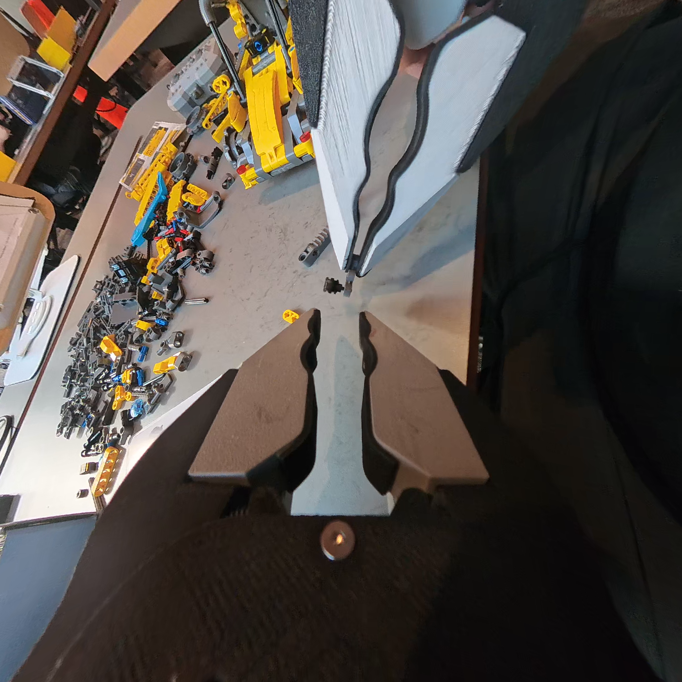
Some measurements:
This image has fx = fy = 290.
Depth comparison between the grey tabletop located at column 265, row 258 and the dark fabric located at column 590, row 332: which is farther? the grey tabletop
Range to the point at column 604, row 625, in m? approx. 0.044 m
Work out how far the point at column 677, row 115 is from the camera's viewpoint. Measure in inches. approx. 4.8 in
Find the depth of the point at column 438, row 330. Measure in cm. approx. 14.3 cm
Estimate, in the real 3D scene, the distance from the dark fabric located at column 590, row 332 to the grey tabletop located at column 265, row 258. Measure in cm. approx. 22.6 cm
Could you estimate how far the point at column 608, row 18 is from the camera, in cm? approx. 23.1 cm
